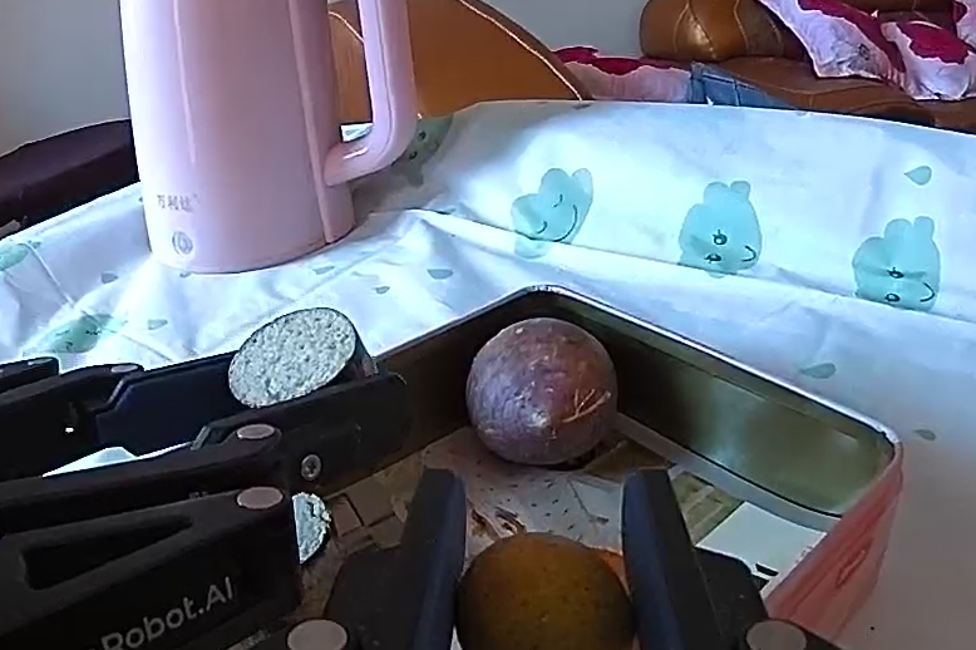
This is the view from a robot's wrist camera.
[request] In this image, is the dark brown fruit at [543, 382] narrower than 2 cm?
[reply] No
[request] Measure how far the dark brown fruit at [543, 382] and the pink kettle at [245, 167] are from each other. (in centimetres) Just the number.
[reply] 26.6
[request] Which has the larger depth value, the dark brown fruit at [543, 382] or the pink kettle?
[reply] pink kettle
[request] In this picture, how far from the camera is the brownish-yellow round fruit at [543, 620] in centimetres? Just the number.
[reply] 9.8
